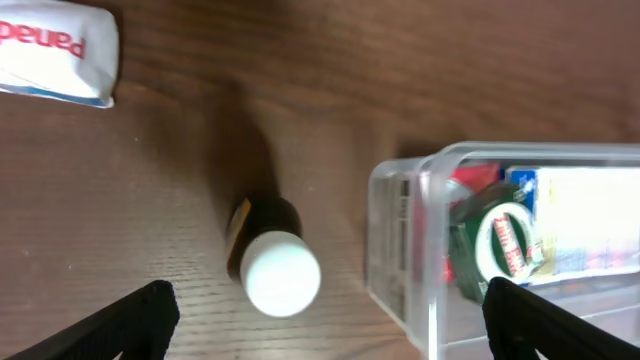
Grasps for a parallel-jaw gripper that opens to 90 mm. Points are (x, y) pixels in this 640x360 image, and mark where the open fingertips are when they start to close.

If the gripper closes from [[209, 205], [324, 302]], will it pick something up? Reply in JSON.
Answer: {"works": true}

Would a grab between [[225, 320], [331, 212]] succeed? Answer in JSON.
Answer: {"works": true}

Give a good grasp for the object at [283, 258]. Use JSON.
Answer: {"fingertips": [[220, 288], [317, 226]]}

